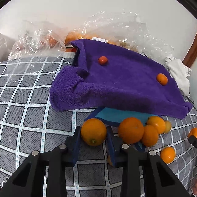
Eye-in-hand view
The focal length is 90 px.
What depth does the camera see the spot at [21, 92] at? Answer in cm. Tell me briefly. In camera coordinates, the spot at [21, 92] has a depth of 13.0 cm.
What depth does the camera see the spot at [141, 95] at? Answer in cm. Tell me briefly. In camera coordinates, the spot at [141, 95] has a depth of 14.3 cm.
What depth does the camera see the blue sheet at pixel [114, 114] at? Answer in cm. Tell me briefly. In camera coordinates, the blue sheet at pixel [114, 114] has a depth of 15.1 cm.
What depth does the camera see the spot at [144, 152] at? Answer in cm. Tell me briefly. In camera coordinates, the spot at [144, 152] has a depth of 6.6 cm.
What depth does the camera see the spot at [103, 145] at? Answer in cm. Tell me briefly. In camera coordinates, the spot at [103, 145] has a depth of 11.4 cm.
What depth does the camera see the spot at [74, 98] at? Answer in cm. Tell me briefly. In camera coordinates, the spot at [74, 98] has a depth of 12.2 cm.
